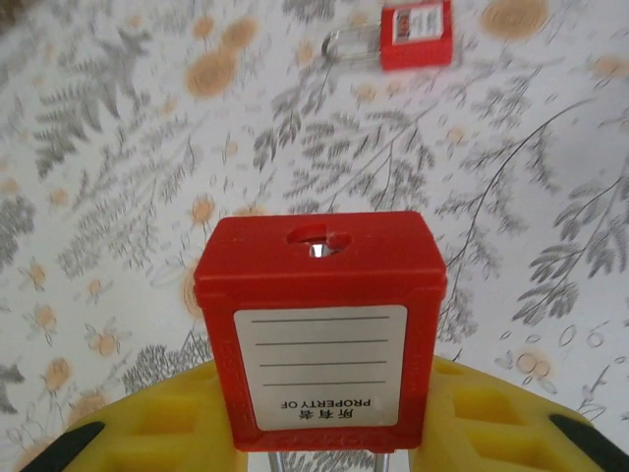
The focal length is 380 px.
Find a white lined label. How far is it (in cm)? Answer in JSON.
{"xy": [324, 366], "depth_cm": 6.6}
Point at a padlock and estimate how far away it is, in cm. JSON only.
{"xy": [416, 29], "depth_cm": 23.9}
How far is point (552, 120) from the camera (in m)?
0.22
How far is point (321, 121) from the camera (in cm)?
25.8
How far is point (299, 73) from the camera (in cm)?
27.8
